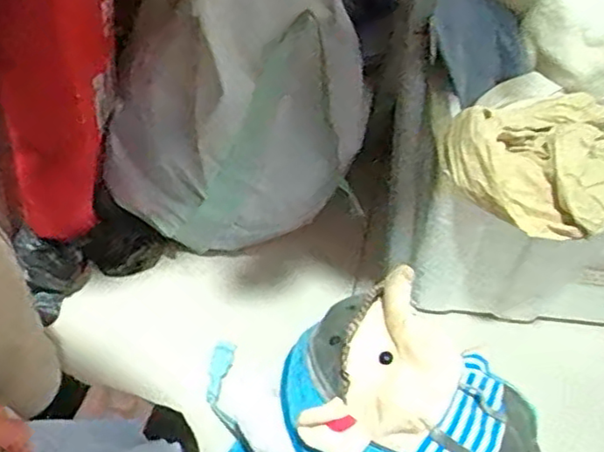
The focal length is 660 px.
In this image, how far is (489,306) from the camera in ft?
2.714

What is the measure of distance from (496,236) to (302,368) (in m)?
0.275

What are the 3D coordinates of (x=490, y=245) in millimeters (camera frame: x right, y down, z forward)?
(216, 23, 749)

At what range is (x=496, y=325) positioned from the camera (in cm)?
84.7

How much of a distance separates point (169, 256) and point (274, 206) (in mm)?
179

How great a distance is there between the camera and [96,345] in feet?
2.624

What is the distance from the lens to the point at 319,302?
0.827 m

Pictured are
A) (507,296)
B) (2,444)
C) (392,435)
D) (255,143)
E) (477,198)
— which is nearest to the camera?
(2,444)

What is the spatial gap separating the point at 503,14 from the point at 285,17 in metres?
0.305

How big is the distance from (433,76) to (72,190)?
1.489 feet

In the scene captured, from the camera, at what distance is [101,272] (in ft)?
2.776

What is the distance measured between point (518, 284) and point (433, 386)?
0.270m

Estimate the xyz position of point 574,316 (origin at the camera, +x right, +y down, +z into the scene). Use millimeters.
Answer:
(349, 116, 834)

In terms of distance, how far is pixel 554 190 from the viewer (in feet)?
2.106

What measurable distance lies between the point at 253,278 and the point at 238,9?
340 millimetres

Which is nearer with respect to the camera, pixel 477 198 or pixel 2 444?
pixel 2 444

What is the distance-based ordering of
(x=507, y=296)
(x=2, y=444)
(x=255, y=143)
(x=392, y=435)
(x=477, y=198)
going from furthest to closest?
(x=507, y=296) → (x=255, y=143) → (x=477, y=198) → (x=392, y=435) → (x=2, y=444)

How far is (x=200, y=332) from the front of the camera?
32.47 inches

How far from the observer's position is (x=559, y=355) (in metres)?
0.863

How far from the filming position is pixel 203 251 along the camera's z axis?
2.849 feet

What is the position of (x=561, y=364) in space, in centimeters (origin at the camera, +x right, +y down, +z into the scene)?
(34.5, 18.4, 86.8)

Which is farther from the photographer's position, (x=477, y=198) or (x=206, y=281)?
(x=206, y=281)
